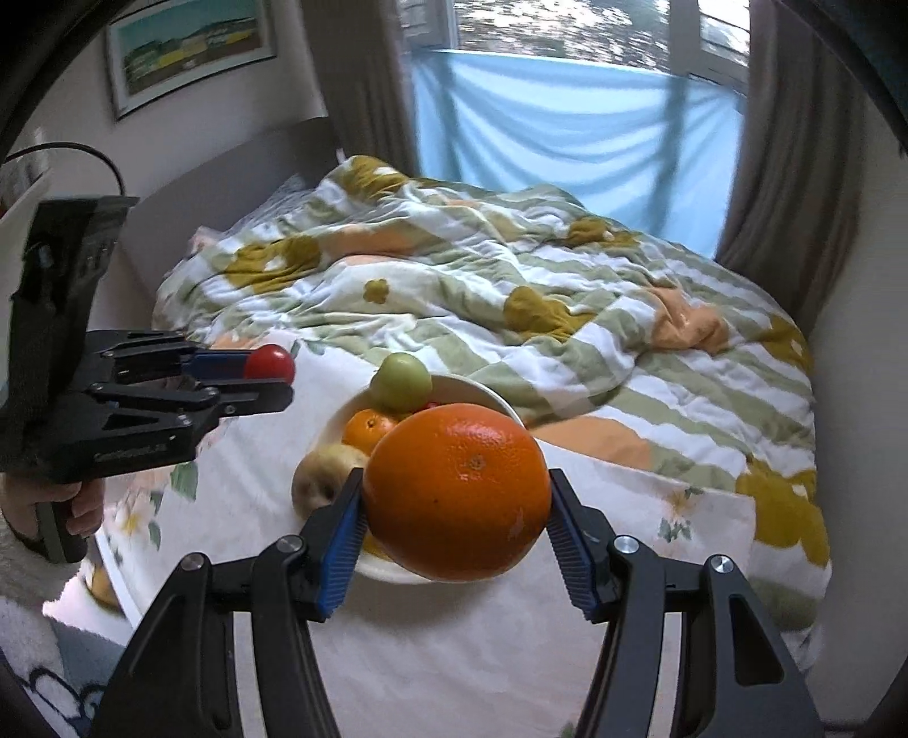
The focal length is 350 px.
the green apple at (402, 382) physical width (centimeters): 5.1
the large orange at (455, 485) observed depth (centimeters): 8.8
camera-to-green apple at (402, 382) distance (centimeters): 29.8
